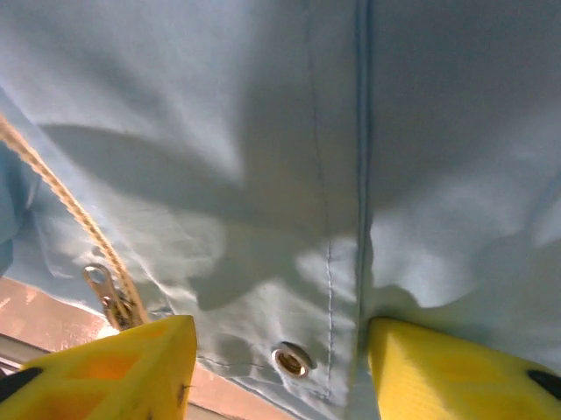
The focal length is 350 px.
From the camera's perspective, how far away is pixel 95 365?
0.232 feet

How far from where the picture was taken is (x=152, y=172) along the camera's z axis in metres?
0.079

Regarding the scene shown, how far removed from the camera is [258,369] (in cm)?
11.2

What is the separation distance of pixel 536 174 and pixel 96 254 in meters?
0.114

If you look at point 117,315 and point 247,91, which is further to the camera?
point 117,315

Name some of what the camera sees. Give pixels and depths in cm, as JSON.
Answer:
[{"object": "zipper slider", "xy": [107, 293], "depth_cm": 11.4}, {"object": "metal eyelet", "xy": [292, 358], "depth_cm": 10.1}]

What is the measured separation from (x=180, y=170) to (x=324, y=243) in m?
0.035

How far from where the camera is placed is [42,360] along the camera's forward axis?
0.068 meters

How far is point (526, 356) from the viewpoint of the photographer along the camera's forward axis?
0.245 feet

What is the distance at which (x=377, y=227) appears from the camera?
0.225ft

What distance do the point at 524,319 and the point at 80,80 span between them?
0.105 metres

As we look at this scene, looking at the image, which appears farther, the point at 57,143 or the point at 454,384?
the point at 57,143

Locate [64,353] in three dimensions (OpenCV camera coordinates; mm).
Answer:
(-45, 30, 71)

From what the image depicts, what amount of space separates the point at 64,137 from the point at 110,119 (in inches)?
0.65

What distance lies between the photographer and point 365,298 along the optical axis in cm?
8.1

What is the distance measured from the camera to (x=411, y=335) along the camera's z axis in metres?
0.077

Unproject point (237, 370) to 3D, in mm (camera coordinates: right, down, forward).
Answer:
(-14, 53, 113)

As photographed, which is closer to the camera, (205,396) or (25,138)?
(25,138)
